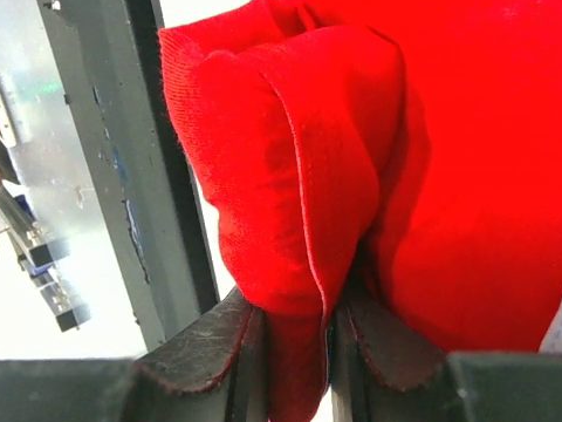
please estimate depth for the spot at pixel (25, 349)
A: 267 cm
B: 67 cm
C: 169 cm
D: 106 cm

D: 106 cm

What's the depth to the spot at pixel (281, 186)?
A: 18 cm
B: 9 cm
C: 5 cm

B: 9 cm

i need the depth for the spot at pixel (231, 387)
A: 5 cm
B: 8 cm

B: 8 cm

What distance separates the spot at pixel (21, 227) from the camera?
A: 83 cm
B: 48 cm

A: 83 cm

Depth of the spot at pixel (391, 217) from the viewer?
A: 11 cm
B: 6 cm
C: 2 cm
D: 3 cm

A: 11 cm

What's the distance between the spot at pixel (391, 217) and the spot at pixel (25, 349)?
A: 114 cm
B: 56 cm
C: 162 cm
D: 80 cm

A: 114 cm

Please report the distance between the lens and the spot at pixel (502, 135).
A: 3 cm
B: 9 cm
C: 5 cm

B: 9 cm

I'd like the distance from the camera to the spot at pixel (248, 414).
A: 5 cm
B: 2 cm
C: 10 cm

C: 10 cm

